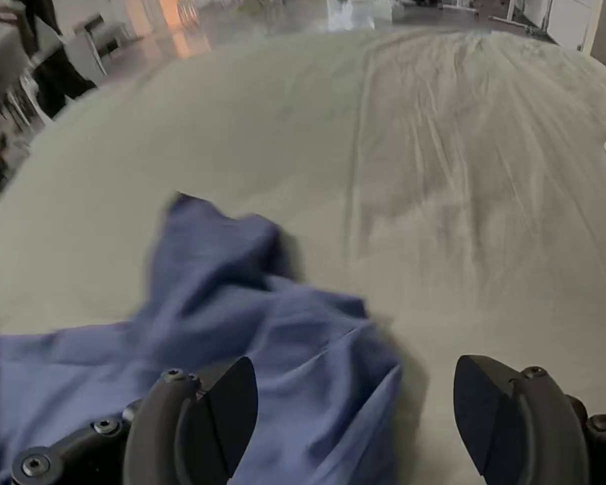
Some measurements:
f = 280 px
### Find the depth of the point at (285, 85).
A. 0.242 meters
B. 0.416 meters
B. 0.416 meters

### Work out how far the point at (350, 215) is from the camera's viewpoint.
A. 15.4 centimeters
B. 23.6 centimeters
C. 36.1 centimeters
B. 23.6 centimeters

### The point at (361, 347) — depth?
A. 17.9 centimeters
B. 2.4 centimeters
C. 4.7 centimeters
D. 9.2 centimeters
A. 17.9 centimeters

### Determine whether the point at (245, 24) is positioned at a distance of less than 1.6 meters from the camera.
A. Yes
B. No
B. No

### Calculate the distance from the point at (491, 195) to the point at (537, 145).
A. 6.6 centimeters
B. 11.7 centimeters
B. 11.7 centimeters

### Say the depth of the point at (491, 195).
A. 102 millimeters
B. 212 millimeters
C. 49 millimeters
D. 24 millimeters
B. 212 millimeters

